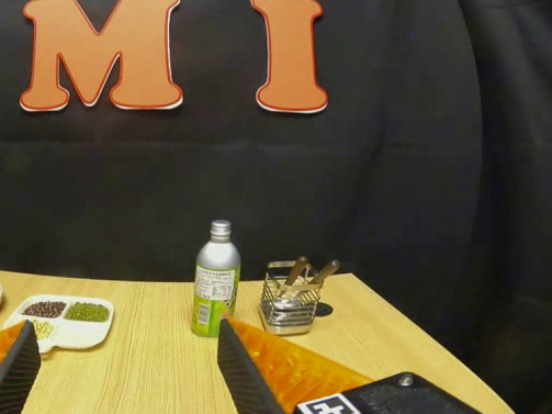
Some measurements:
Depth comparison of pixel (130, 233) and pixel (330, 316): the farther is pixel (130, 233).
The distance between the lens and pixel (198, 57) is 66.3 centimetres.
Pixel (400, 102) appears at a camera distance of 75.6 centimetres.
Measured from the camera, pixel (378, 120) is 75.7 centimetres away.
